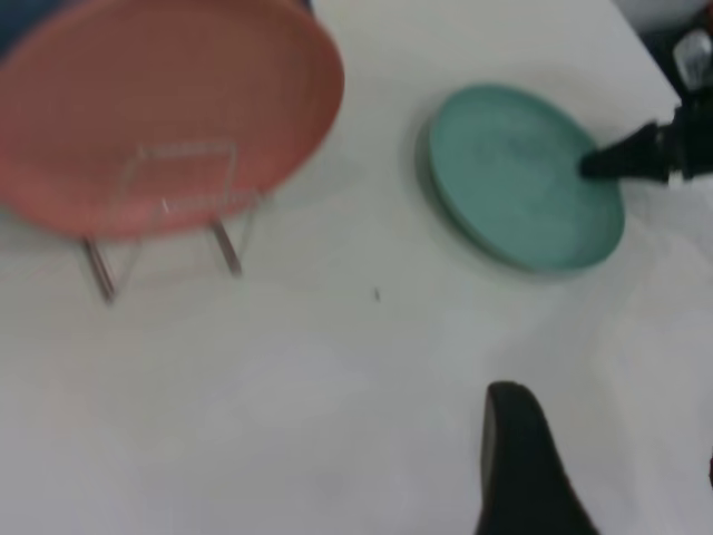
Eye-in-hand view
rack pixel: column 168, row 212
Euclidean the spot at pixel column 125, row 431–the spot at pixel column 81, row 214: 0.130 m
